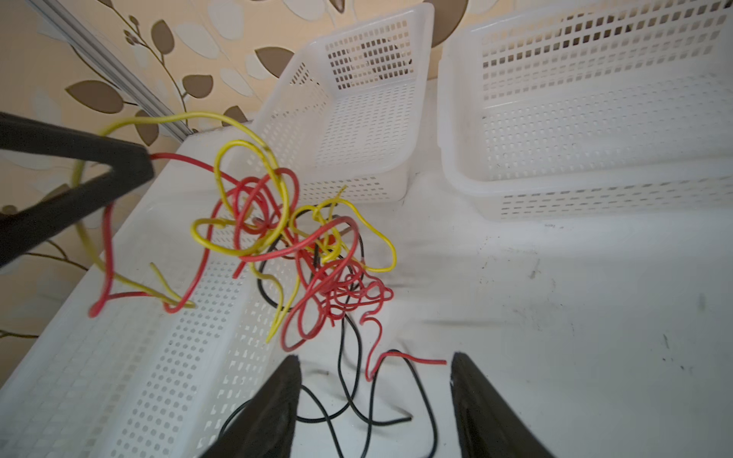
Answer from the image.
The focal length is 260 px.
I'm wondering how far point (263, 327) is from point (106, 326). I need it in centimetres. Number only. 22.7
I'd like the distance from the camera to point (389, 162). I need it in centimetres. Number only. 25.5
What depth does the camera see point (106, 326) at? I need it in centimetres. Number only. 32.2
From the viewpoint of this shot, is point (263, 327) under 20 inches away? Yep.
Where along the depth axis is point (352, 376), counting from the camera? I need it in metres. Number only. 0.264
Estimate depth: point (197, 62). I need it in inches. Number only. 23.2
